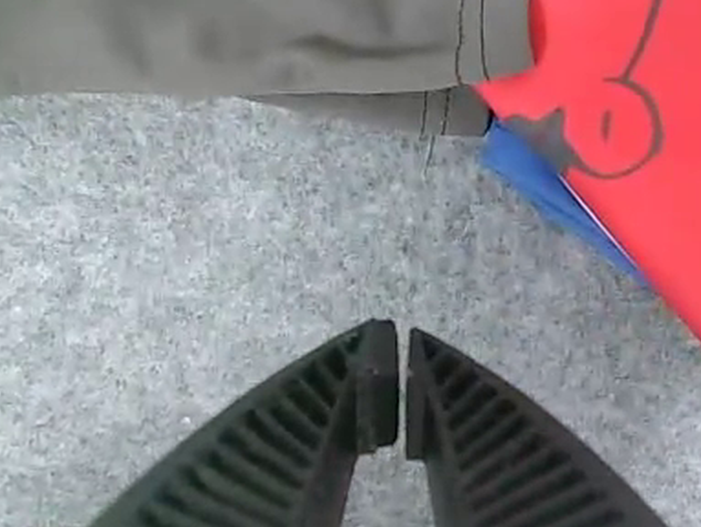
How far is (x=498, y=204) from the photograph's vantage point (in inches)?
10.06

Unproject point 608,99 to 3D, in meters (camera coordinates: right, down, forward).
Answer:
(0.065, -0.041, 0.202)

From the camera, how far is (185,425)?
0.907 ft

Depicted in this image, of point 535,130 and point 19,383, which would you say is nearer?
point 535,130

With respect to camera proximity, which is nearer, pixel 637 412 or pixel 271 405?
pixel 271 405

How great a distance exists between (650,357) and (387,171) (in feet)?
0.351

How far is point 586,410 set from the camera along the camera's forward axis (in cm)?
27.2

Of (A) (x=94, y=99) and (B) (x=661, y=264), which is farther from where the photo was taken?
(A) (x=94, y=99)

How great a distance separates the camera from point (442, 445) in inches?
4.30

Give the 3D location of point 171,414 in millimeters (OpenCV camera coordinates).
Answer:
(-56, 48, 275)

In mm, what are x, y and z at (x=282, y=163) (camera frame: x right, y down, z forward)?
(-21, -30, 255)

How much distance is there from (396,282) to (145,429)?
0.093 m

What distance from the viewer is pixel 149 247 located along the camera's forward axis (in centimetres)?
26.3

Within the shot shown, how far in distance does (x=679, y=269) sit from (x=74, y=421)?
0.626 feet

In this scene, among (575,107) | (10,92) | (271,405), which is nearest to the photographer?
(271,405)

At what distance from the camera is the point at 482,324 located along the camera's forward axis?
265 millimetres

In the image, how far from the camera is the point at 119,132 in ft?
0.835

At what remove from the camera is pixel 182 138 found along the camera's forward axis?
0.833 ft

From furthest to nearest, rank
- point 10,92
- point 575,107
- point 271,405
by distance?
point 10,92
point 575,107
point 271,405

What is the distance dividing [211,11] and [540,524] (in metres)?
0.193

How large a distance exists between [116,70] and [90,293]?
69 millimetres

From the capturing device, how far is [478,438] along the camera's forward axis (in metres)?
0.108
